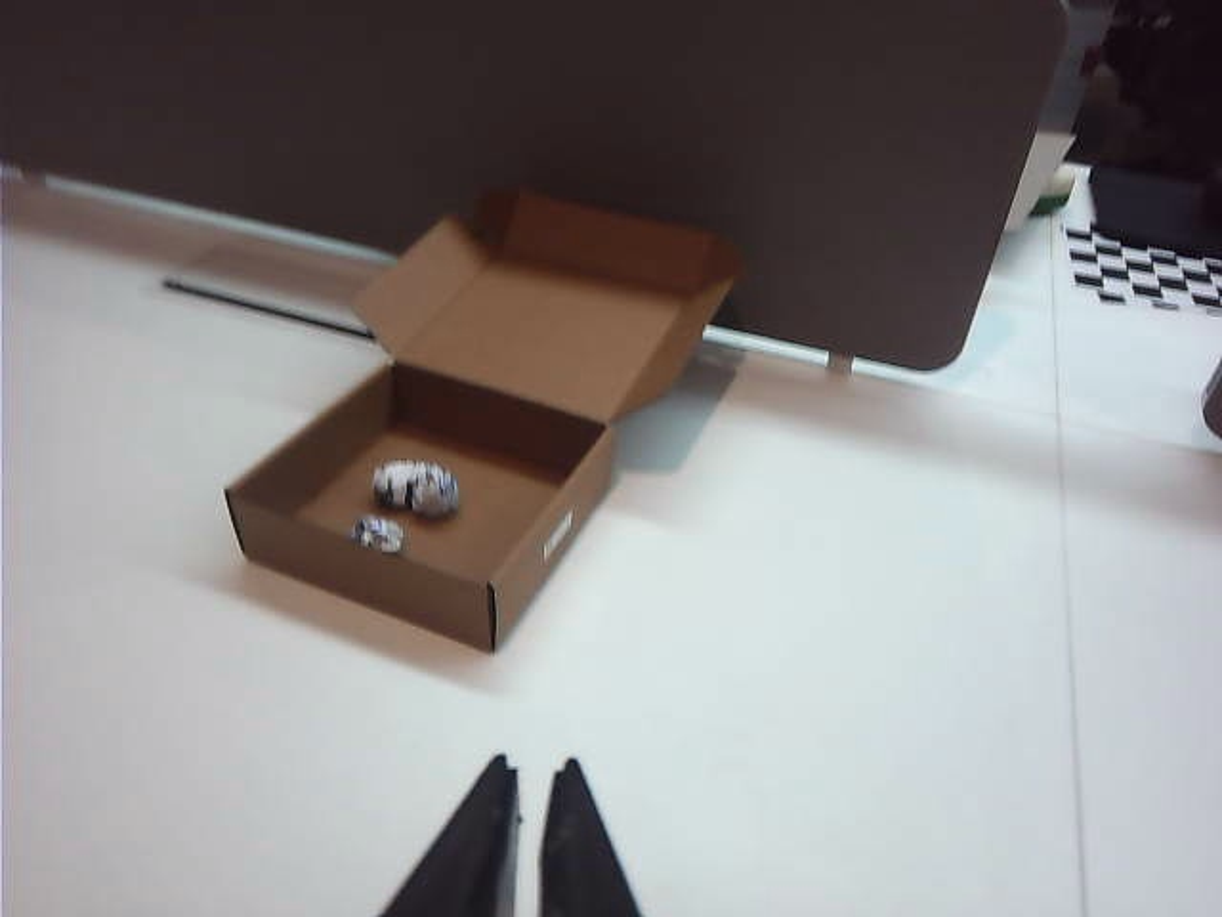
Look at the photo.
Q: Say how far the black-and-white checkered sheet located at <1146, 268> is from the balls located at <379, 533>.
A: around 981mm
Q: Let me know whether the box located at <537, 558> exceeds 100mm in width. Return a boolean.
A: true
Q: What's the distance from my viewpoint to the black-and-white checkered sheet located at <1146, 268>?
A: around 1072mm
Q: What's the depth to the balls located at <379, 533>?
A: around 601mm
